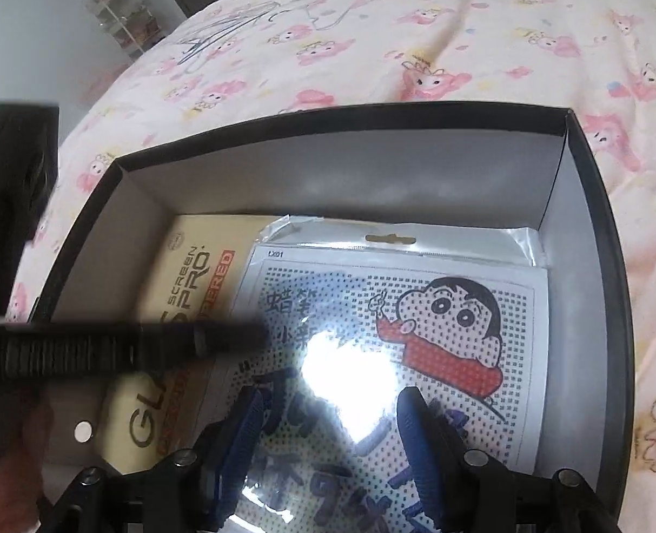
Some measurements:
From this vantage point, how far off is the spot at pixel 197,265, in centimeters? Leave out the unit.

23.1

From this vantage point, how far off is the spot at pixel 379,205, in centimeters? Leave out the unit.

19.6

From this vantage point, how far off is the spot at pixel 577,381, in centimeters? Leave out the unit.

8.9

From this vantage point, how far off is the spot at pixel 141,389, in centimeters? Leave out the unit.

19.5

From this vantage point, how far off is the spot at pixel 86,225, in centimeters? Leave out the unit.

19.8

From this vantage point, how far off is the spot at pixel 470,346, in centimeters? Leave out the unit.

13.7

